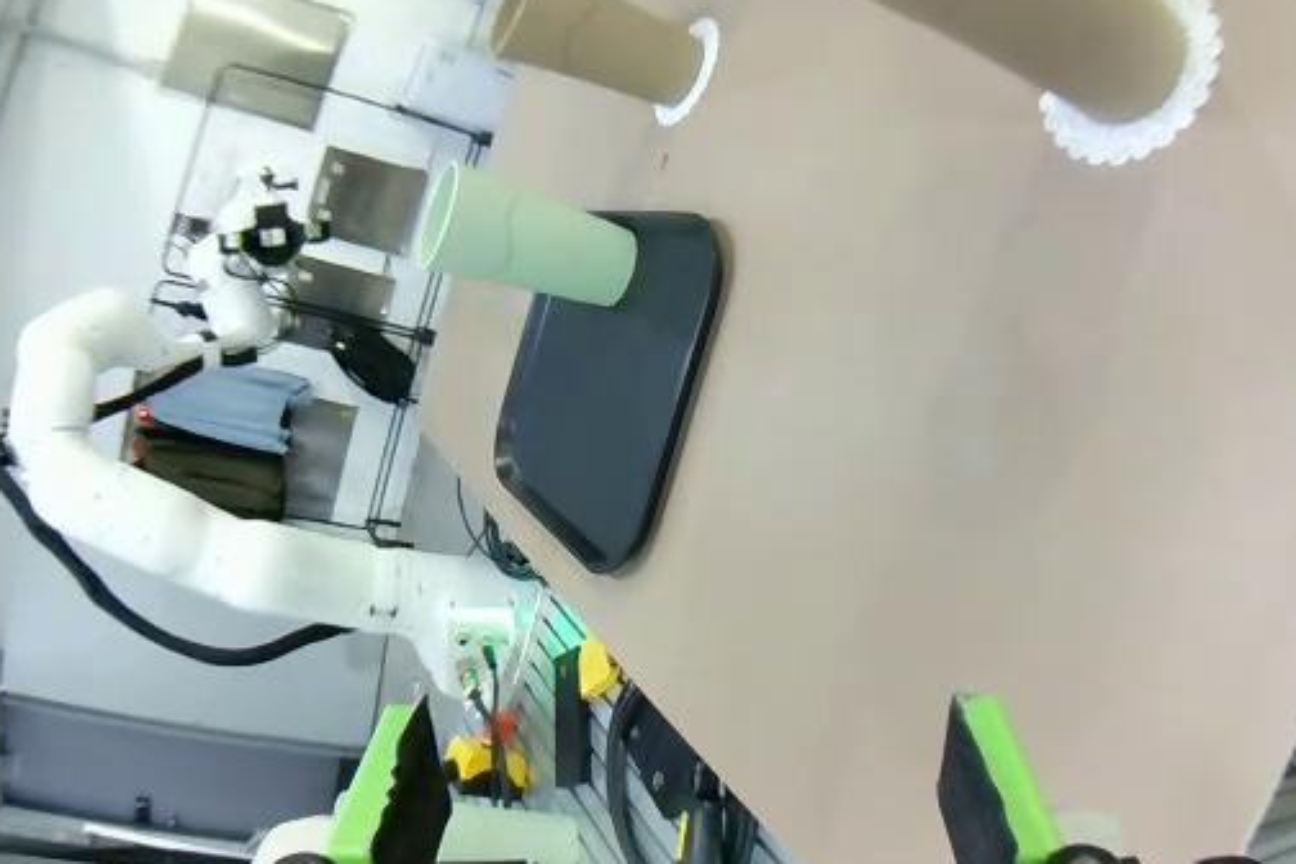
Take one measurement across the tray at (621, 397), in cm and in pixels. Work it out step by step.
Real size ≈ 26.4 cm
Edge pixels: (558, 538), (654, 212)
Size in the image = √((654 - 558)² + (538 - 212)²) = 340 px
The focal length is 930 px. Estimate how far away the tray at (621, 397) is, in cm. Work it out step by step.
Depth = focal length × real size / size in the image = 930 × 26.4 / 340 = 72.2 cm
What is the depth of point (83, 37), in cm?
333.2
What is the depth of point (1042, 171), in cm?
38.5
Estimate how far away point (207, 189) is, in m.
3.807
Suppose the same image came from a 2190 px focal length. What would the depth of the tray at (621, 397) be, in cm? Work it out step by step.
Depth = focal length × real size / size in the image = 2190 × 26.4 / 340 = 170.0 cm
